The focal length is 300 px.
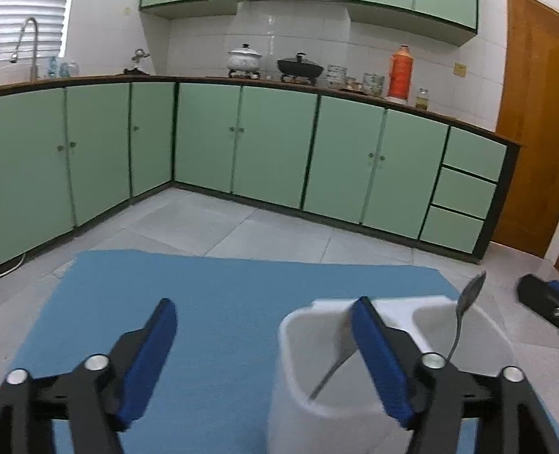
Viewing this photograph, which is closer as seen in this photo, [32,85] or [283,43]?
[32,85]

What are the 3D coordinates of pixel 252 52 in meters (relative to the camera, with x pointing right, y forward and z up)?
(-0.169, 1.736, 1.151)

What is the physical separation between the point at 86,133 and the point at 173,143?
0.777m

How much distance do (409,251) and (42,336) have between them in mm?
1726

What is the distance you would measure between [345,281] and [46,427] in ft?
1.274

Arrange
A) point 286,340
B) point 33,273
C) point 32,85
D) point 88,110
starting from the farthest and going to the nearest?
point 88,110 → point 33,273 → point 32,85 → point 286,340

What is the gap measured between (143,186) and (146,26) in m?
1.365

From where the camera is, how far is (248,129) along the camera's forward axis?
5.610ft

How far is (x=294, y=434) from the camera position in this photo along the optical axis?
12.6 centimetres

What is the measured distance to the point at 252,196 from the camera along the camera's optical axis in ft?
6.170

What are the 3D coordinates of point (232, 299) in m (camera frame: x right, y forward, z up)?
(-0.054, 0.337, -0.084)

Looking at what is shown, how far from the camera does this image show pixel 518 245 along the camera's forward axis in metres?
1.899

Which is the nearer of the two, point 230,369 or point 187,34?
point 230,369

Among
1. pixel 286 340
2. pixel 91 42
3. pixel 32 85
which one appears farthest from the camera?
pixel 91 42

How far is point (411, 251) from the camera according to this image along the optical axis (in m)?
1.632

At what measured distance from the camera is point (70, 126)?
1.047 metres

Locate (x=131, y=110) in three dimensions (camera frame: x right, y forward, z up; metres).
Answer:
(-0.811, 1.427, 0.642)

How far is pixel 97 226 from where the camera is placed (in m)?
1.391

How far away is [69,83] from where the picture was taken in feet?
3.162

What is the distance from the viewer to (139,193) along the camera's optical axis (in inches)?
67.24

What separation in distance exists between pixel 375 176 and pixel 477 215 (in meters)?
0.663

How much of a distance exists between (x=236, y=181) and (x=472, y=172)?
1.422 metres
